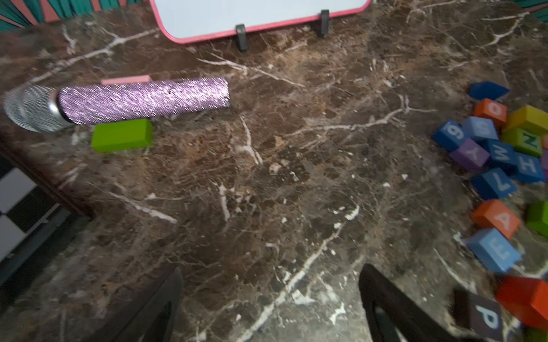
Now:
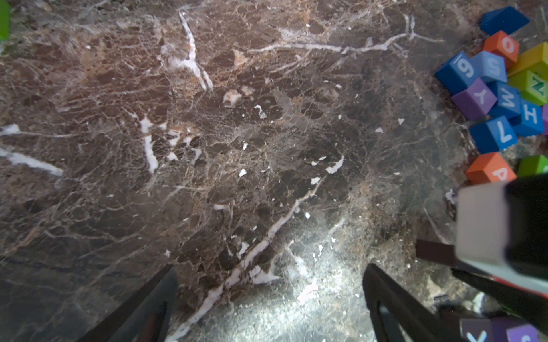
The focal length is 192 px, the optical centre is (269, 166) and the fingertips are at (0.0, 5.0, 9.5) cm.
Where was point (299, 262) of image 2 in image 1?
[329, 289]
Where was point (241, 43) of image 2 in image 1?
[279, 131]
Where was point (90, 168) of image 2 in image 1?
[191, 218]
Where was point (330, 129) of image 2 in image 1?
[346, 186]
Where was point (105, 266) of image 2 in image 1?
[199, 283]
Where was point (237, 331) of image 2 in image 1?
[285, 340]
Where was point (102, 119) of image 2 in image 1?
[198, 187]
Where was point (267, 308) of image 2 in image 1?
[306, 324]
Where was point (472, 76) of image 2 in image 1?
[462, 138]
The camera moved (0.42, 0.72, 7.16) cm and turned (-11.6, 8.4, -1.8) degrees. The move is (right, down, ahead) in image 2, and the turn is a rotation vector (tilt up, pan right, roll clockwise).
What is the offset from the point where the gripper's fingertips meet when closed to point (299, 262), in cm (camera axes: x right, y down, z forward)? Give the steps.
Same point in image 1: (329, 289)
Lens distortion: small, but non-square pixels can throw off triangulation
Depth by eye ≈ 14.1 cm
Right of the camera ≈ 2.2 cm
Down from the camera ≈ 6.6 cm
Offset = (right, down, depth) − fingertips = (2.2, 6.6, 14.1) − (0.0, 5.0, 9.5) = (2.2, 1.6, 4.6) cm
If I closed now, would that point be between the fingertips? no
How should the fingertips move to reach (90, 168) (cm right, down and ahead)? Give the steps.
Same point in image 1: (191, 218)
Lens distortion: small
With the camera's turn undone = (191, 218) rotated by (11.6, -8.4, 1.8) degrees = (158, 177)
Shift in x = 158 − 90 = 68 px
Pixels from centre = 158 − 269 = -111 px
Depth = (focal length × move right − pixels from centre × move ahead) / shift = (192 × 0.42 − (-111) × 7.16) / 68 = (80.64 − (-794.76)) / 68 = 875.4 / 68 = 12.9 cm
Right of the camera = (x − centre x) × depth / focal length = (90 − 269) × 12.9 / 192 = -12.0 cm
Down from the camera = (y − centre y) × depth / focal length = (168 − 166) × 12.9 / 192 = 0.1 cm
Offset = (right, down, depth) − fingertips = (-12.0, 0.1, 12.9) − (0.0, 5.0, 9.5) = (-12.0, -4.9, 3.4) cm
If I closed now, would that point be between the fingertips? no
